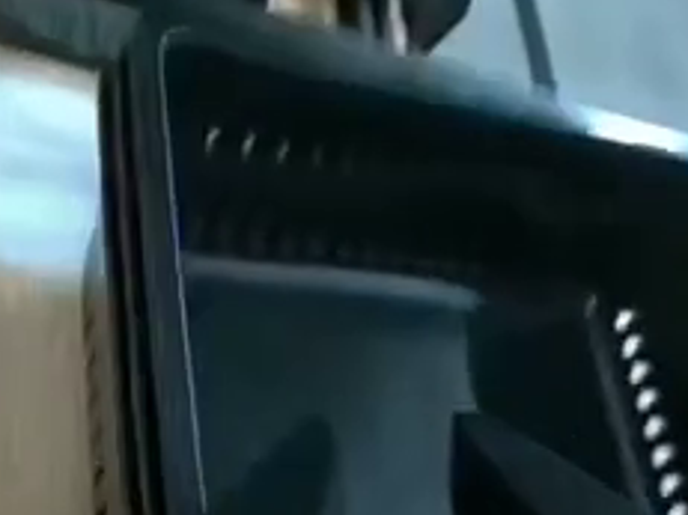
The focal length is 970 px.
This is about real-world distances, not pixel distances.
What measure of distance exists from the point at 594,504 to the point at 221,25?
112mm

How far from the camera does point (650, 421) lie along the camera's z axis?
9.53 inches

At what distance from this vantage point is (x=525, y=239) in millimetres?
237

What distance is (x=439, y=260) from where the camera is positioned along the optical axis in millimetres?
235

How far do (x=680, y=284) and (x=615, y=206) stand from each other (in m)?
0.03

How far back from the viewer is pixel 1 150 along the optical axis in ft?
0.64

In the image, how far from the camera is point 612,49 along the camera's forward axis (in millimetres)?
2217

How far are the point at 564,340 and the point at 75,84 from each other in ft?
0.44

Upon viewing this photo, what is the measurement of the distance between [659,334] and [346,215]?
9.1 cm

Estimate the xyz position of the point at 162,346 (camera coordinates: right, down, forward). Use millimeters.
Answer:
(-25, 13, 136)

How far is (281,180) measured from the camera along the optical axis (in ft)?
0.65

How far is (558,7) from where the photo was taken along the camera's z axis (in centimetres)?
216.7

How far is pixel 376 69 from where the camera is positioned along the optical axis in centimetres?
18.5

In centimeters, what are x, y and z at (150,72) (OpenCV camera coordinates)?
(-3.0, -2.8, 15.3)

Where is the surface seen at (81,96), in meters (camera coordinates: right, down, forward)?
(-0.056, -0.034, 0.209)

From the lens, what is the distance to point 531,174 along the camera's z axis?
217 mm
